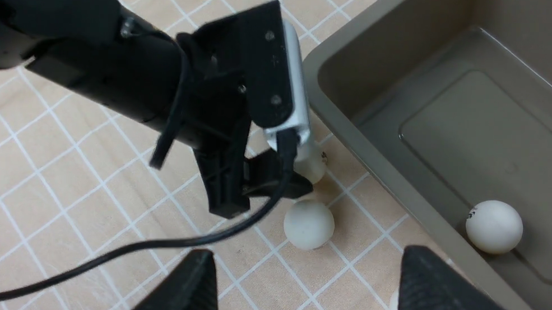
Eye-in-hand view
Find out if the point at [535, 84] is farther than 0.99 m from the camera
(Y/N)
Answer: N
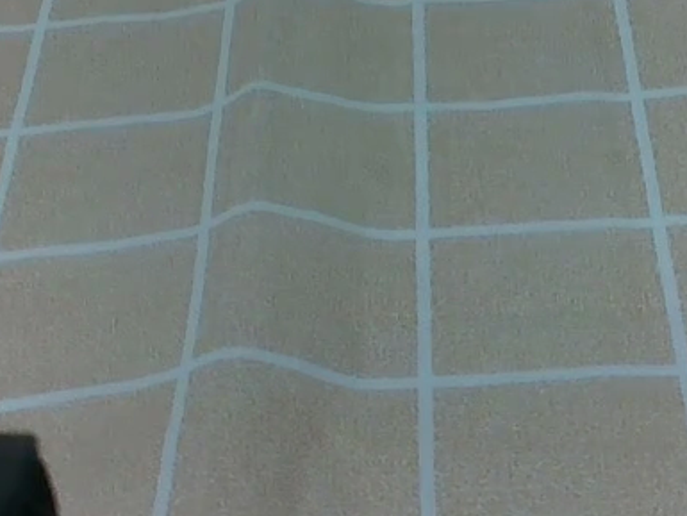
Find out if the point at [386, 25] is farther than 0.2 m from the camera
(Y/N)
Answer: Y
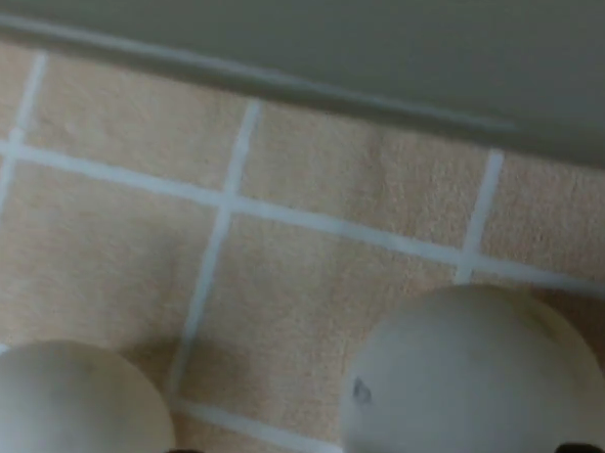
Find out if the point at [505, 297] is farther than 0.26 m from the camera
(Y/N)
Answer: N
